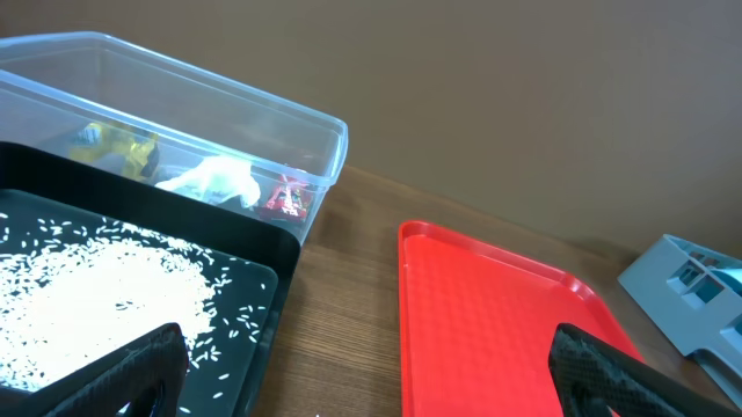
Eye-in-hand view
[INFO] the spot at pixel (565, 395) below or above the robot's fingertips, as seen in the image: below
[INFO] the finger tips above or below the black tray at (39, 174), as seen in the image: below
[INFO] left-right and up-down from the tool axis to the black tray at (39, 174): left 0.273 m, down 0.036 m
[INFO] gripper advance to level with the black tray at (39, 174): 0.216 m
